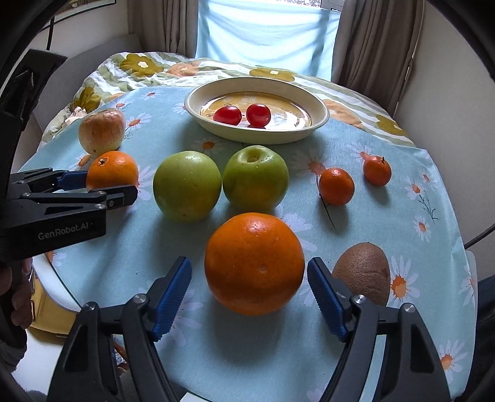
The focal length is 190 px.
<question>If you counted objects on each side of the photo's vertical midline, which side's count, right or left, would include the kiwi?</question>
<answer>right</answer>
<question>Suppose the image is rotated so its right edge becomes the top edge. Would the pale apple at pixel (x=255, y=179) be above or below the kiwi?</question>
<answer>below</answer>
